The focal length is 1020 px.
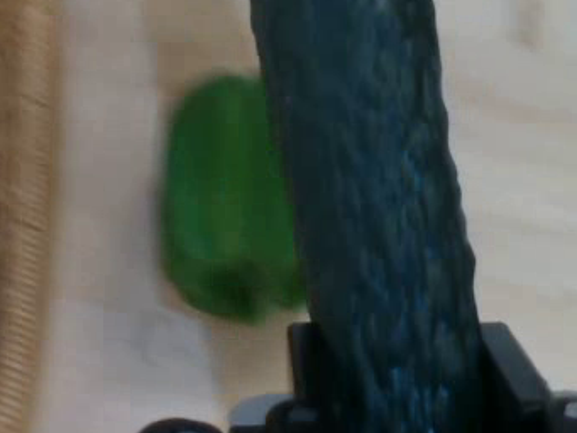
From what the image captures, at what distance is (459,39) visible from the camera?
0.420 meters

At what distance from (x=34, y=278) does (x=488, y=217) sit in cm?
17.2

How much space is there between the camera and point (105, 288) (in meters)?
0.400

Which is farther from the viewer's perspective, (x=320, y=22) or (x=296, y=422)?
(x=320, y=22)

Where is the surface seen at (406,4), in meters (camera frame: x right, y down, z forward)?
(0.018, -0.033, 0.162)

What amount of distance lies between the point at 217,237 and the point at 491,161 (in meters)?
0.125

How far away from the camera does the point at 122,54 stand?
0.430 metres

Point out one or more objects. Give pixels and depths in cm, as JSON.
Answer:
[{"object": "cucumber", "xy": [364, 173], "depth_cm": 15.8}, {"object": "pepper", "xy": [220, 207], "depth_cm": 33.8}]

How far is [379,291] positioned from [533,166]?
0.258 metres

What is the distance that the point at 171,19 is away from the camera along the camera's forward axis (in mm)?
433

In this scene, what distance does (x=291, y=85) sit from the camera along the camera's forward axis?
0.532 ft

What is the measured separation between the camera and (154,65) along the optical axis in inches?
16.82

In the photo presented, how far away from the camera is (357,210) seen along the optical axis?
6.24 inches

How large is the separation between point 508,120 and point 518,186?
28 millimetres

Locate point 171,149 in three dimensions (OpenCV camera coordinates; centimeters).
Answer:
(-4.0, -2.3, 35.3)

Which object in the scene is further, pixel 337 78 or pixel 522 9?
pixel 522 9

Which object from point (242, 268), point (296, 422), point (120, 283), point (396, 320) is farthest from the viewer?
point (120, 283)

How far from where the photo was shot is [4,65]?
0.417 m
